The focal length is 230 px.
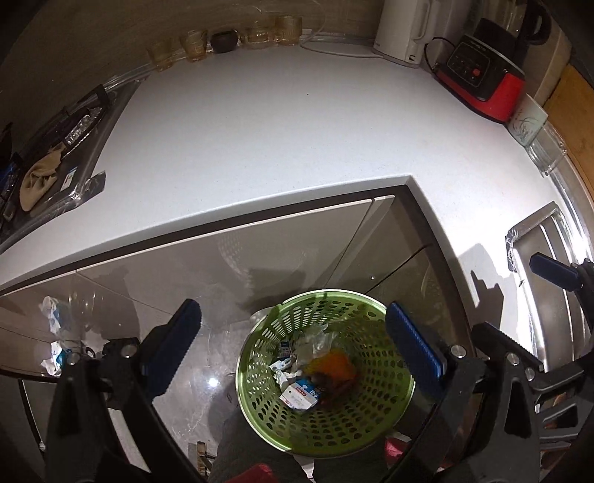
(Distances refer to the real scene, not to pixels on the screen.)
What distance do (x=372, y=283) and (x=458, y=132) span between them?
331 mm

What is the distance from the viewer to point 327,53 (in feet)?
1.37

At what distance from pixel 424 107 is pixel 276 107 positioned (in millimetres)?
273

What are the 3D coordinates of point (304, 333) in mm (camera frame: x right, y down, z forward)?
(26, 204, 479)

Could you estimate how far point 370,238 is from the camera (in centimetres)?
38.9

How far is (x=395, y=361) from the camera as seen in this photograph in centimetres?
31.1

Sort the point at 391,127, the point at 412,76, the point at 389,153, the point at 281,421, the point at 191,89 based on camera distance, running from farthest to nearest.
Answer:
the point at 412,76, the point at 191,89, the point at 281,421, the point at 391,127, the point at 389,153

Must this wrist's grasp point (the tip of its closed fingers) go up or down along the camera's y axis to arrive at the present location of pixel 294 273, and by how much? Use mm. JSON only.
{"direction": "down", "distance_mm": 29}

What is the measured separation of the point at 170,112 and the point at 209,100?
0.07 metres

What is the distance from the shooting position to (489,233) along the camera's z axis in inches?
7.83

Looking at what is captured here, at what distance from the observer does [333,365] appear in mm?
447

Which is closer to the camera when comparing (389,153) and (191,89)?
(389,153)

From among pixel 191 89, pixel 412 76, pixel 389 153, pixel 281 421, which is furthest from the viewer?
pixel 412 76

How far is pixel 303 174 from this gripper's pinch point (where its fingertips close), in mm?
136

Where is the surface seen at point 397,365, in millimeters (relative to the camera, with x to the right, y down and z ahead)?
(169, 202, 303)

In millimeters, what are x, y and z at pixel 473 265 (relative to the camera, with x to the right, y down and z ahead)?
(186, 26, 181)

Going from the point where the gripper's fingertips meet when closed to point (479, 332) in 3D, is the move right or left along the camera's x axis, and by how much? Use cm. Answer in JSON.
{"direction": "right", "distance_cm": 9.9}

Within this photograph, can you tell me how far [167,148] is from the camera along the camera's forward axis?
0.24 m

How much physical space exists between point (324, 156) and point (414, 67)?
54.1 cm

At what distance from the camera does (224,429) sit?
2.001 feet

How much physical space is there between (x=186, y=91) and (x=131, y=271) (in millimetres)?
326

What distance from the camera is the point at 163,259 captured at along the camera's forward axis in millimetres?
266

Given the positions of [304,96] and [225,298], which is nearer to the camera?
[304,96]

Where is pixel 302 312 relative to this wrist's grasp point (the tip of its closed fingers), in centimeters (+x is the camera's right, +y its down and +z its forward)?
(1.7, 8.6, 24.4)

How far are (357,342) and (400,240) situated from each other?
27.2 cm

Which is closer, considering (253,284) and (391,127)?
(391,127)

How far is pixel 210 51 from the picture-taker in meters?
0.43
